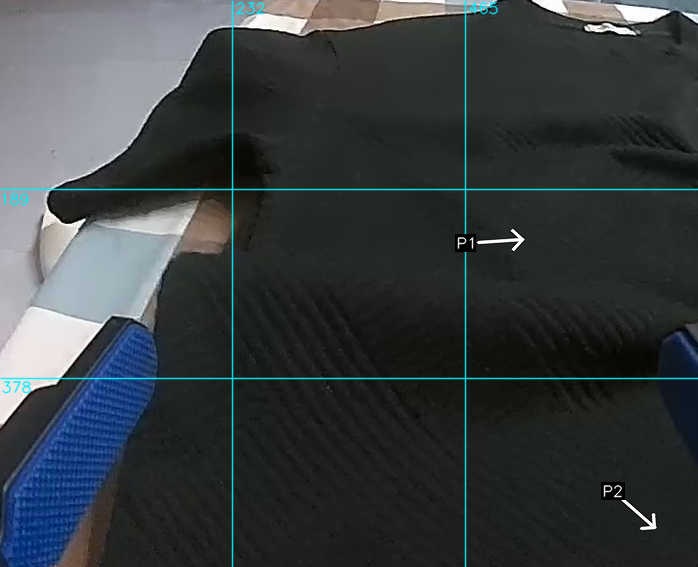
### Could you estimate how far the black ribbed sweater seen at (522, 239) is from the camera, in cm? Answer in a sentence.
The black ribbed sweater seen at (522, 239) sits about 34.8 cm away.

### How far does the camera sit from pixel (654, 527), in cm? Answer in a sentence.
It's roughly 21.1 cm from the lens.

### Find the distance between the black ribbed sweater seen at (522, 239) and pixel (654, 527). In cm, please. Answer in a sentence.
My estimate is 18.9 cm.

